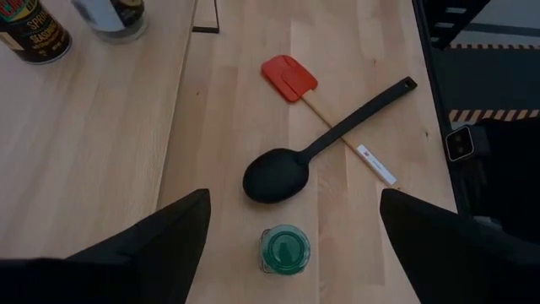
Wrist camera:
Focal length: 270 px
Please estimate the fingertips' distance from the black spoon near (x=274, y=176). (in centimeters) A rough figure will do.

25 cm.

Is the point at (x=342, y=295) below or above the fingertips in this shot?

Below.

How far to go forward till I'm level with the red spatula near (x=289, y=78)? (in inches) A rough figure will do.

14 in.

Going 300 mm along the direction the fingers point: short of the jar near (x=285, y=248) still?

Nope.

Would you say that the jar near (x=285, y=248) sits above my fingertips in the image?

Nope.

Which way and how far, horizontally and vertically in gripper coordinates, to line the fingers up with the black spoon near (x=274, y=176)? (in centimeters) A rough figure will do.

1 cm left; 9 cm down.

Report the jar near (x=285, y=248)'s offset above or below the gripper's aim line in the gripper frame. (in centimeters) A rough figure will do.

11 cm down.

